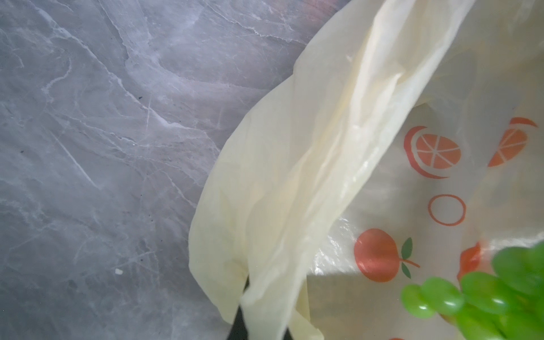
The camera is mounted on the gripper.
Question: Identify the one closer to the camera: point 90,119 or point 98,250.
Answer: Point 98,250.

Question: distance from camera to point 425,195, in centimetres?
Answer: 18.6 cm.

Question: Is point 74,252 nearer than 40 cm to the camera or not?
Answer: Yes.

